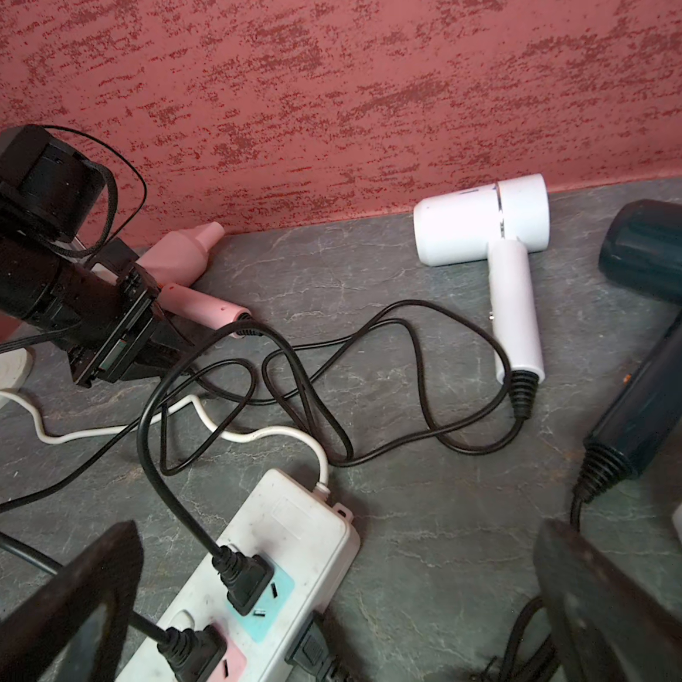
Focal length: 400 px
Taking image rows numbered from the bottom, is the row of the power strip near x=284, y=526 minus the row of the white blow dryer near x=487, y=221 negative or positive?

negative

Trading the positions of the power strip near x=284, y=526 and the white blow dryer near x=487, y=221, which of them, the white blow dryer near x=487, y=221 or the power strip near x=284, y=526, moves to the right?

the power strip

Measured horizontally, which is nearer the right border of the photo: the white blow dryer near x=487, y=221 or the power strip near x=284, y=526?

the white blow dryer

Scanning the photo from top to bottom, do you reach the white blow dryer near x=487, y=221 after the power strip near x=284, y=526?

no

